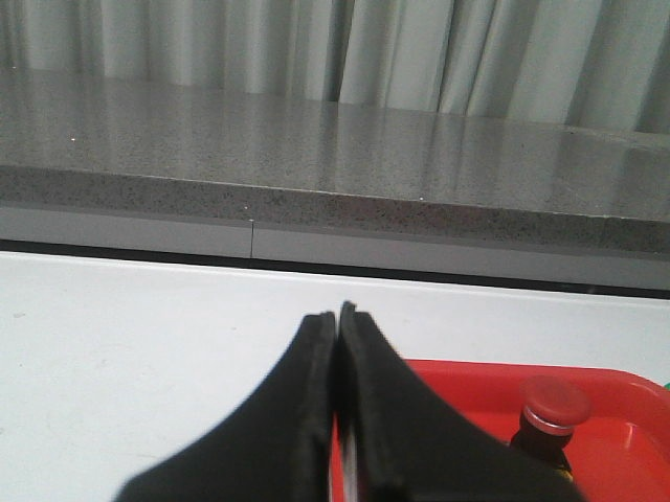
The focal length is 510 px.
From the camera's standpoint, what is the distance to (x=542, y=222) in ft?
1.84

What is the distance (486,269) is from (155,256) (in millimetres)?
374

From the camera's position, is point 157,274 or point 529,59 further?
point 529,59

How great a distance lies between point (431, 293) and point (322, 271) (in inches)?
4.86

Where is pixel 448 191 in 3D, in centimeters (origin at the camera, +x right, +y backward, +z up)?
(12.8, -58.2, 4.1)

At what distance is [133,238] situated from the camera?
22.00 inches

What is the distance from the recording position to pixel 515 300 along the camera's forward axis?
0.56 m

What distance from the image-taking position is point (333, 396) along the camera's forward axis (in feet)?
0.30

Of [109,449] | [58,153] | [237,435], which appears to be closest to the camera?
[237,435]

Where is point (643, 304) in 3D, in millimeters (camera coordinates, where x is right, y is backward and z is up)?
(344, -580, -86)

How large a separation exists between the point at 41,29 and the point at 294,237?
2.629ft

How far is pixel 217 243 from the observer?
1.854 feet

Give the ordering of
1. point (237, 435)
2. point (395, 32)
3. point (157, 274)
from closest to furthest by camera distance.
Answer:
point (237, 435) → point (157, 274) → point (395, 32)

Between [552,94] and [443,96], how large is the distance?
8.71 inches

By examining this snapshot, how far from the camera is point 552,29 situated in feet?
3.34

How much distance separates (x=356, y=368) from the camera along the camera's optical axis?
0.09 meters

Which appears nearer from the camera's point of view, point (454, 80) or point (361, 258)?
point (361, 258)

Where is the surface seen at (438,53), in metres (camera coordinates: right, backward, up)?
(0.203, -1.025, 0.346)

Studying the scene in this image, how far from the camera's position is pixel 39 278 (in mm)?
504

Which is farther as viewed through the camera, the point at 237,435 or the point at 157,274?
the point at 157,274

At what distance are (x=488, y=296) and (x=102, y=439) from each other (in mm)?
398

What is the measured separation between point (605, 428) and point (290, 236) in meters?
0.34

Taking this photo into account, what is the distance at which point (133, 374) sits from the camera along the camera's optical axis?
1.284 ft
